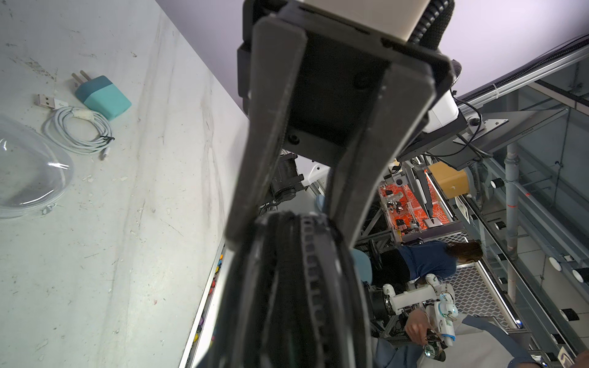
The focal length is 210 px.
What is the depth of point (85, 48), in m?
0.31
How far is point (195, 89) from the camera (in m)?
0.49
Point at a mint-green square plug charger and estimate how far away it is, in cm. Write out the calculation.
Location: (99, 93)
Edges: (86, 105), (110, 81)
Apparent size = √((110 − 86)² + (105 − 81)²) = 34 px
Physical size ≈ 4.5 cm
Distance = focal length × physical size ÷ apparent size = 210 × 4.5 ÷ 34 = 27.8 cm
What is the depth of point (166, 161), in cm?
35.8
